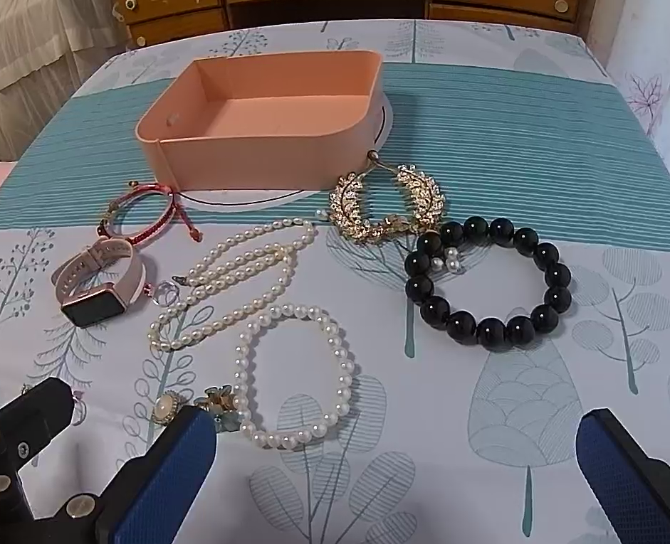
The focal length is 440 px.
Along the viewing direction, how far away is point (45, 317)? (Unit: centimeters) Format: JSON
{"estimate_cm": 26.2}
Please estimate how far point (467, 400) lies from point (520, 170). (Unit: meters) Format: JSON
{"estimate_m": 0.178}
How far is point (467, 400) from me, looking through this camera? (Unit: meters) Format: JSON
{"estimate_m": 0.195}
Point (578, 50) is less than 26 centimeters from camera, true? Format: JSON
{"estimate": false}
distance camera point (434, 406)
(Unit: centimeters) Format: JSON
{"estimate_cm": 19.6}
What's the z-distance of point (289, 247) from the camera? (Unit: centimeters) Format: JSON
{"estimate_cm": 26.5}
